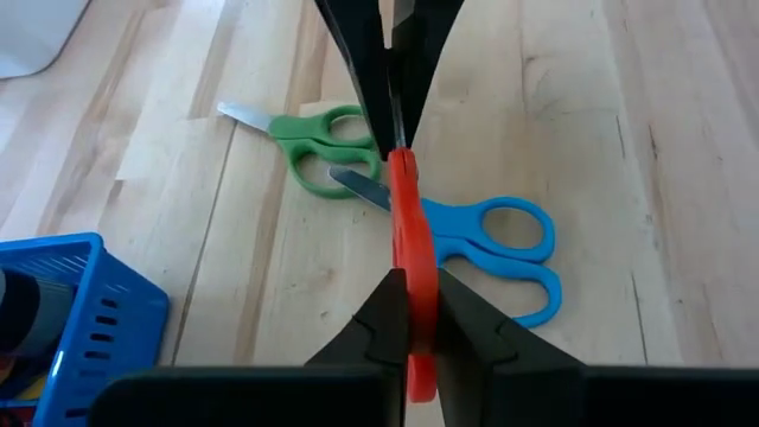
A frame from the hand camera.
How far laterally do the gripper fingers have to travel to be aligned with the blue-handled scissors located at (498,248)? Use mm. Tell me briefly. 39 millimetres right, roughly.
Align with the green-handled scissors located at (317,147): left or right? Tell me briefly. Left, that's it.
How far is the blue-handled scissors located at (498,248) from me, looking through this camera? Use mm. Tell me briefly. Approximately 165 millimetres.
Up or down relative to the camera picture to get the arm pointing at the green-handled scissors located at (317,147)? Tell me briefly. Up, in the camera frame.
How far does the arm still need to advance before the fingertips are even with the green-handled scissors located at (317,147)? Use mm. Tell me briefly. Looks like 119 millimetres.
